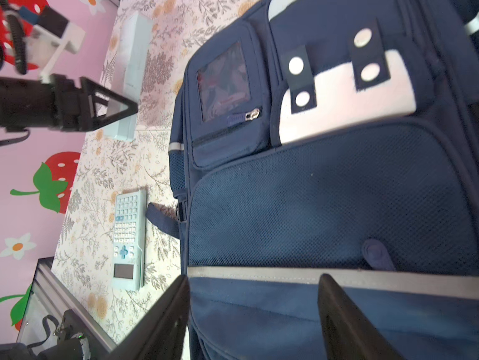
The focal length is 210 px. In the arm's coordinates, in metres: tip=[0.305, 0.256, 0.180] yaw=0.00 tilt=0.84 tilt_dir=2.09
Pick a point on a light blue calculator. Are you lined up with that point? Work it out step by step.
Light blue calculator: at (127, 238)
Where the gripper would land if lowered straight down: (298, 261)
Gap right in the image ~ -0.345 m
Gap up in the image ~ -0.002 m
Image right, in the arm's axes = (cos(yaw), sin(yaw)) = (cos(0.00), sin(0.00)) = (1.000, 0.000)
Image up, in the arm's axes = (-sin(yaw), cos(yaw)) = (0.000, 1.000)
Move = gap right * image right + gap up * image up = -0.345 * (1.000, 0.000) + (-0.002) * (0.000, 1.000) = (-0.345, -0.002) m
Target = tip + move = (0.305, 0.256) + (-0.345, -0.002) = (-0.040, 0.254) m
Length of the move = sqrt((-0.345)**2 + (-0.002)**2) = 0.345 m
Lined up (within 0.02 m)? 0.345 >= 0.02, so no
